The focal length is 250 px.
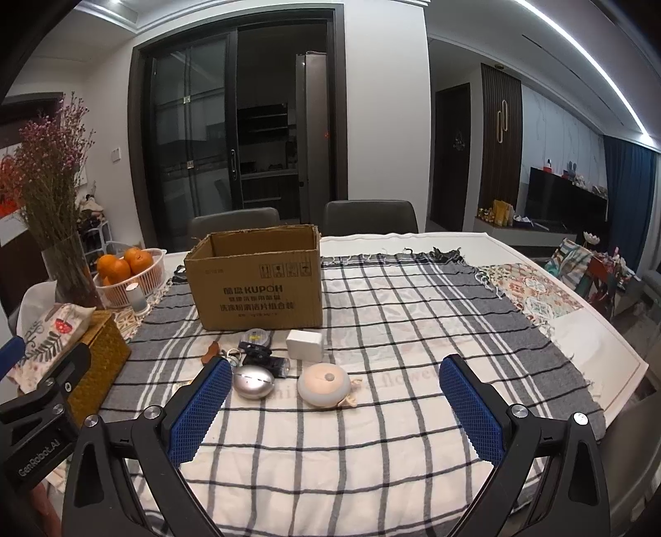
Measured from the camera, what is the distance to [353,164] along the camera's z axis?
152.0 cm

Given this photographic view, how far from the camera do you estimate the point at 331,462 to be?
9.43 inches

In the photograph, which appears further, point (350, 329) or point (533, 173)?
point (533, 173)

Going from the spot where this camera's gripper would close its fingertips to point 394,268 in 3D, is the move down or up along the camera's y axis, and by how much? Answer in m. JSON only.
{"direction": "up", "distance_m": 0.078}

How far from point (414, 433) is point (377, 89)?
5.812 ft

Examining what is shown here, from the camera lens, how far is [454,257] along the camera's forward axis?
71.8 centimetres

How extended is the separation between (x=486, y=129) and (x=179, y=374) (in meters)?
3.202

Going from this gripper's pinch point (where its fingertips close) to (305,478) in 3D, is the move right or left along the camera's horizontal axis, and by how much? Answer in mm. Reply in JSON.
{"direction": "left", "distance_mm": 34}

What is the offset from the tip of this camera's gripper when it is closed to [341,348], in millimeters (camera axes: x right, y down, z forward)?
(10, 69, 281)

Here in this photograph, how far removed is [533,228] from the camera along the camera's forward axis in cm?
234.4

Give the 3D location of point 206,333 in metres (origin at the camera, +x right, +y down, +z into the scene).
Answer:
(-0.246, 0.093, 0.441)

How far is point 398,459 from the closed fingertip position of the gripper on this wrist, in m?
0.212

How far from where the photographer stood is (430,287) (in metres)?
0.574

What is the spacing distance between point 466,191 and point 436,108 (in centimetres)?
156.7

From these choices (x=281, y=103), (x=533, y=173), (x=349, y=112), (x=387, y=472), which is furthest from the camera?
(x=281, y=103)

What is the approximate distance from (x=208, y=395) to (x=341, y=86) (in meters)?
1.740

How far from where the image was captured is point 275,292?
0.407 m

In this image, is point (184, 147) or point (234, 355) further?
point (184, 147)

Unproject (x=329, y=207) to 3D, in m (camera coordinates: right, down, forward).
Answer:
(-0.020, -0.290, 0.926)

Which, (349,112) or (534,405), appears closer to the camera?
(534,405)

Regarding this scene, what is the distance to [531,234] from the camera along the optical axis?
230.9cm

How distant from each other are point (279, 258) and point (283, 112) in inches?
140.52

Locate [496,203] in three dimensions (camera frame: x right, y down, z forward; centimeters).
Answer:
(180.6, -90.3, 231.7)

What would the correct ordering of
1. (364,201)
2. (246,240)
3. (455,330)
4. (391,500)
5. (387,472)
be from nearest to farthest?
1. (391,500)
2. (387,472)
3. (455,330)
4. (246,240)
5. (364,201)

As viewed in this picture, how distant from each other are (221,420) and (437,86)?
4.368 m

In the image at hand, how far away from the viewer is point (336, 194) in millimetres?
1641

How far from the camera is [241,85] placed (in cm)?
264.3
